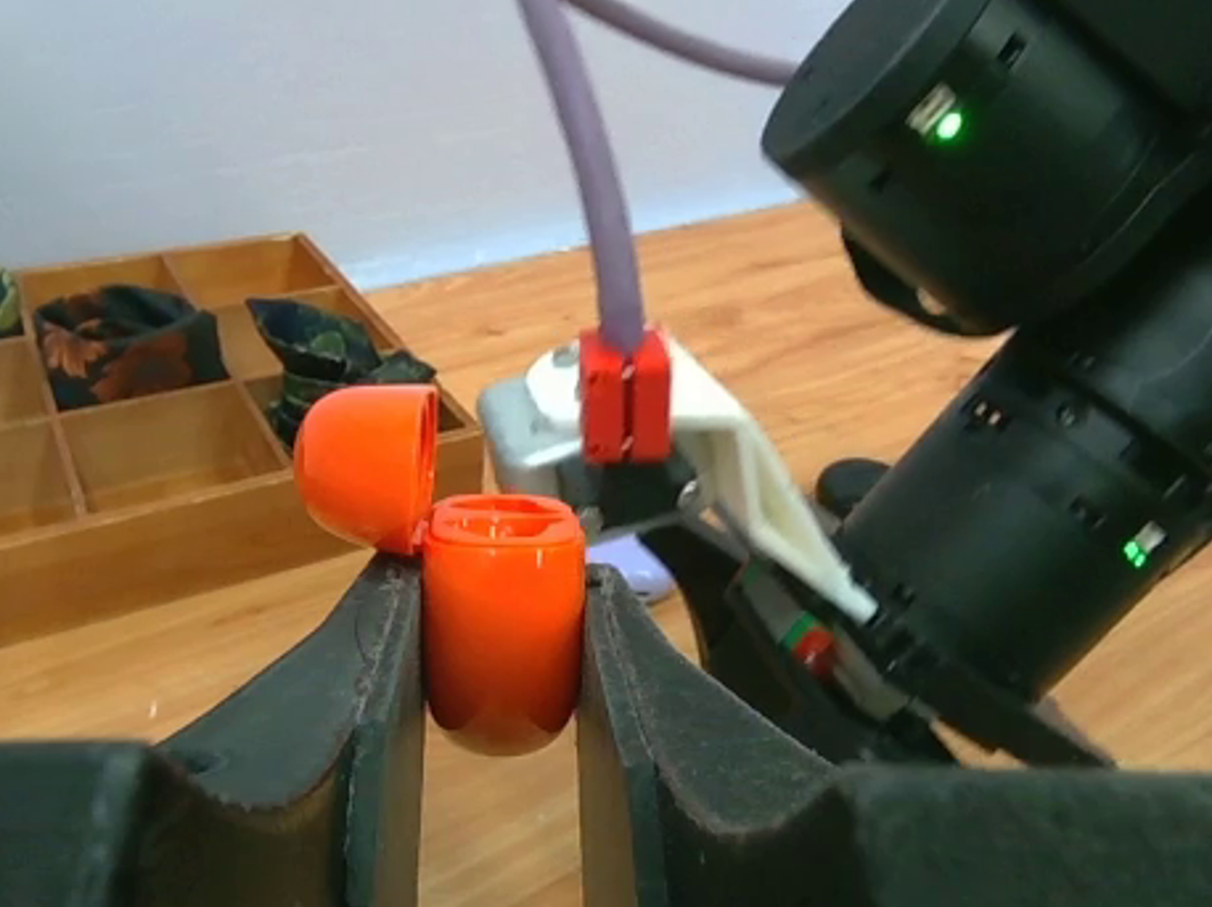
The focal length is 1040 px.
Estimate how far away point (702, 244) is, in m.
0.813
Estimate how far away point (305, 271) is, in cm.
63.8
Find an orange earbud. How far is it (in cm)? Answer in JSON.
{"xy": [504, 553], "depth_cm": 11.8}
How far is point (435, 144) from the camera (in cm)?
71.6
